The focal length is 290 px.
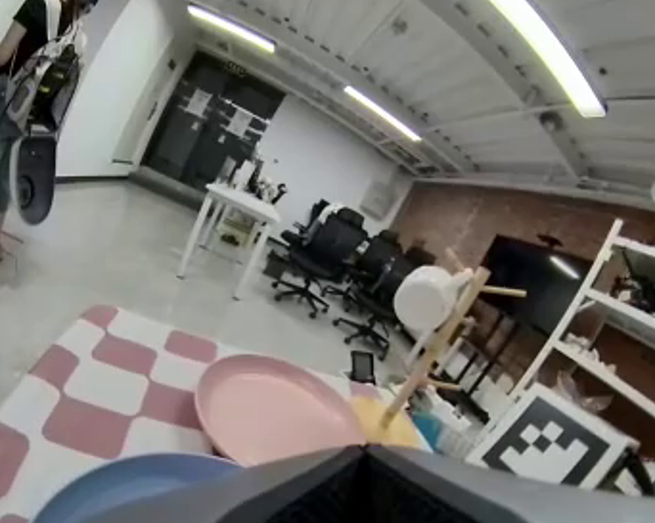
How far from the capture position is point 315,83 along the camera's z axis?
403.9cm

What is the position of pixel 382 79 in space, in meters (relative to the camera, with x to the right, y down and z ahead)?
(0.656, -2.394, 3.506)

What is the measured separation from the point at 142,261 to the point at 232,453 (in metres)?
2.349

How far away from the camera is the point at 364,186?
538.0cm

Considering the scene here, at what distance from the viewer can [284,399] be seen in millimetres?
426

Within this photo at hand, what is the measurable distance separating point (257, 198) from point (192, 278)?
4.316ft

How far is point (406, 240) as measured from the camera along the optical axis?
16.283 feet

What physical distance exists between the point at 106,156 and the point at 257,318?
134.59 inches

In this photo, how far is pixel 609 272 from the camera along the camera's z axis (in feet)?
5.892

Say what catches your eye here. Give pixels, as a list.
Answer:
- blue plate (102, 493)

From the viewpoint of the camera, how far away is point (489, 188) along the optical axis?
377.6 cm

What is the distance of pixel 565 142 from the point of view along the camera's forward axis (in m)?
2.261

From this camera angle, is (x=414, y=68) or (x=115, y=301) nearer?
(x=115, y=301)

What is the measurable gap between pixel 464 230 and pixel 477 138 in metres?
1.266

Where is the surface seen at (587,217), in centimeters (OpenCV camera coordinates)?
(258.6, -55.3, 228.9)

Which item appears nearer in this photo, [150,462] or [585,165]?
[150,462]

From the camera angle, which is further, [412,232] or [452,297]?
[412,232]

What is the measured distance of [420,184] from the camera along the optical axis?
17.741 feet
